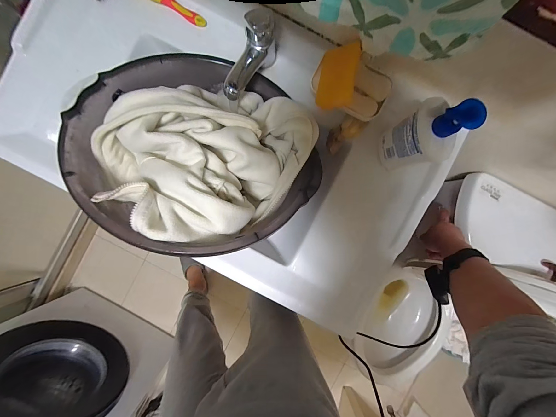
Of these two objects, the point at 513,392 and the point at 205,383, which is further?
the point at 205,383

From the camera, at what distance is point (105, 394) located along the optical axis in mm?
899

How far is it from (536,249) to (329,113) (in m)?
0.597

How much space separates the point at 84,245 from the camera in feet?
4.158

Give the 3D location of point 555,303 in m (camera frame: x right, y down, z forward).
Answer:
(0.566, 0.194, 0.501)

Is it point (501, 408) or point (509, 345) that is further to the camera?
point (509, 345)

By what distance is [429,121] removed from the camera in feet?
1.123

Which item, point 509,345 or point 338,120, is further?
point 338,120

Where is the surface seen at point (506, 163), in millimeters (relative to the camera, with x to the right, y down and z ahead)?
(510, -102, 545)

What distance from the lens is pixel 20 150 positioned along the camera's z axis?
0.445 m

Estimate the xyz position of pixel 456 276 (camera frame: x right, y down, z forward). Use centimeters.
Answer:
(30.2, 11.5, 41.5)

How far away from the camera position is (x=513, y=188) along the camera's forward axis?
57.5 cm

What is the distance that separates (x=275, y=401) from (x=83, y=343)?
0.942 metres

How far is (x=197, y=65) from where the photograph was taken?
45.6 cm

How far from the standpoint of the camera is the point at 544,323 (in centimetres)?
27.9

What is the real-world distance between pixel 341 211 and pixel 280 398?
1.185 feet

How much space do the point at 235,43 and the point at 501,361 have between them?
0.618m

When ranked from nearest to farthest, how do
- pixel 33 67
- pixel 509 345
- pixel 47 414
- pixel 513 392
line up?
pixel 513 392, pixel 509 345, pixel 33 67, pixel 47 414

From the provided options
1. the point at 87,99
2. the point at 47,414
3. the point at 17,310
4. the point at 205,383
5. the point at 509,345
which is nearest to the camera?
the point at 509,345

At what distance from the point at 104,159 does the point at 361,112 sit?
432mm

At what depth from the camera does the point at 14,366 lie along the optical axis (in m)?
0.813

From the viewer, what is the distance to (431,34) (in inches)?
5.38

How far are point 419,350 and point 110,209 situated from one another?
1.185 m
